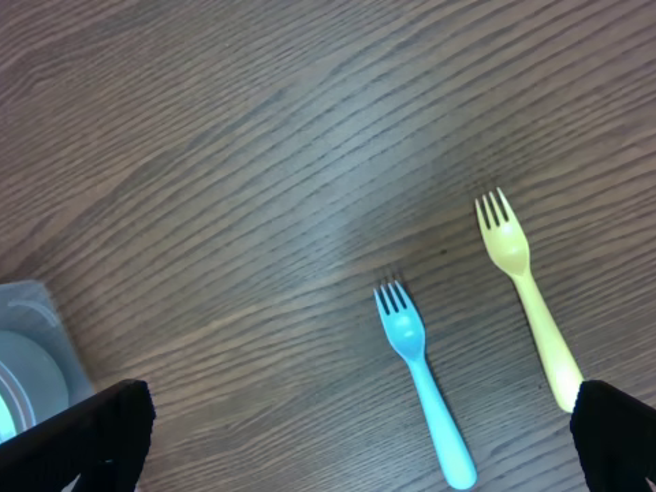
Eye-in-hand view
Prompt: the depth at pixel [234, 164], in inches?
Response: 11.9 in

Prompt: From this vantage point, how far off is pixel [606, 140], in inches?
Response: 10.4 in

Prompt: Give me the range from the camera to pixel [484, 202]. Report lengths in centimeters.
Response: 27.9 cm

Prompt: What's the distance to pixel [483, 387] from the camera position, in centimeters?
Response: 29.8 cm

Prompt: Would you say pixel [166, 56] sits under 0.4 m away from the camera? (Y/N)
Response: Y

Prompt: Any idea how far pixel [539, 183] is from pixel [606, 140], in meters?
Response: 0.048 m

